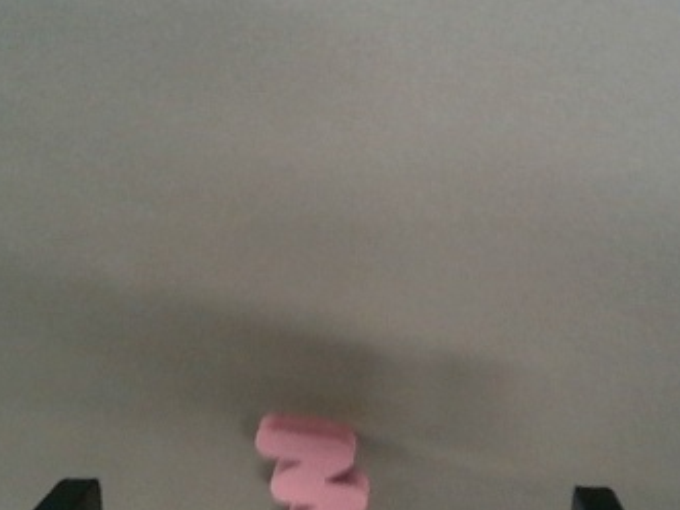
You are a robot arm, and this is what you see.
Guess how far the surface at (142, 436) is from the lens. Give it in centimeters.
~21.9 cm
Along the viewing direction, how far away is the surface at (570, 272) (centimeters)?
~18.7 cm
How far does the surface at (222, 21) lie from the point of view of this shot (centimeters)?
~17.7 cm
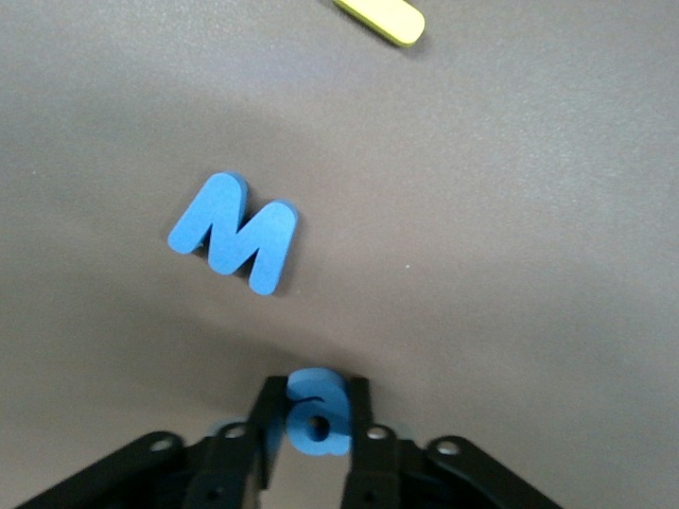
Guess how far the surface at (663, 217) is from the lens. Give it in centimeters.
~13.7 cm
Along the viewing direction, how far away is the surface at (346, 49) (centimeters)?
~12.5 cm
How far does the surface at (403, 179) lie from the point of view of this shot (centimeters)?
~13.5 cm
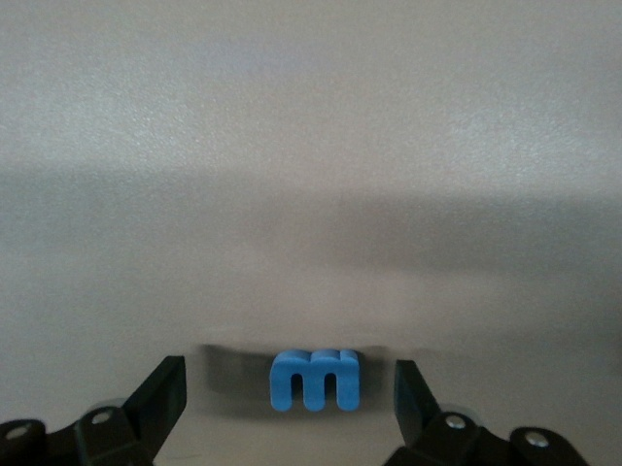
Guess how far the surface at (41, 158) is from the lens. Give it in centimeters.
~14.8 cm
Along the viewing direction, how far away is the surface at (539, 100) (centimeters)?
~14.1 cm
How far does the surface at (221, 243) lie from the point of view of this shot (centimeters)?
~15.2 cm
